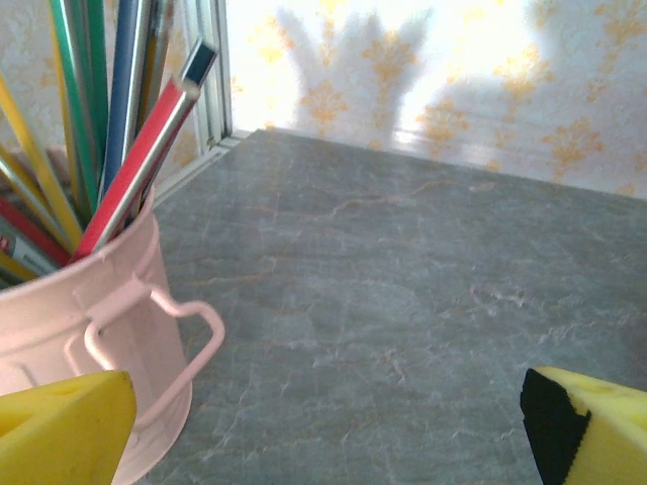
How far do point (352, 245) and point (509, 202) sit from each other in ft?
0.594

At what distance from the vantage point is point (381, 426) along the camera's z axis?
0.636 feet

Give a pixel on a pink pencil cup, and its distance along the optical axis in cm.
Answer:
(71, 333), 11.2 cm

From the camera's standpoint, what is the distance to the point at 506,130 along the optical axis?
1.457ft

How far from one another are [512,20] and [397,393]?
379mm

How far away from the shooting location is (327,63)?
46.2 cm

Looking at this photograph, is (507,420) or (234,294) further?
(234,294)

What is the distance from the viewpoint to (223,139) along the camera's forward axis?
1.675 feet

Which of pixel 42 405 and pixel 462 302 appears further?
pixel 462 302

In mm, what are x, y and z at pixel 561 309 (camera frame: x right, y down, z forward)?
(166, 45, 269)

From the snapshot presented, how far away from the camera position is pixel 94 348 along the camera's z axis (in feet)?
0.358

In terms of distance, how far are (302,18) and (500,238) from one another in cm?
32.2

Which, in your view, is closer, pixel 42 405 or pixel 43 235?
pixel 42 405

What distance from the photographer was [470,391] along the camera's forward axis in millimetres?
213

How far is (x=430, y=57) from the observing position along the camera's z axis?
0.427 metres

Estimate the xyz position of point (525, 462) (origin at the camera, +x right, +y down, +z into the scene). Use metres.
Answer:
(0.096, 0.102, 0.184)

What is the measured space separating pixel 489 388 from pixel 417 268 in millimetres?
104

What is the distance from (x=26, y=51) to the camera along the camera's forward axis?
275mm
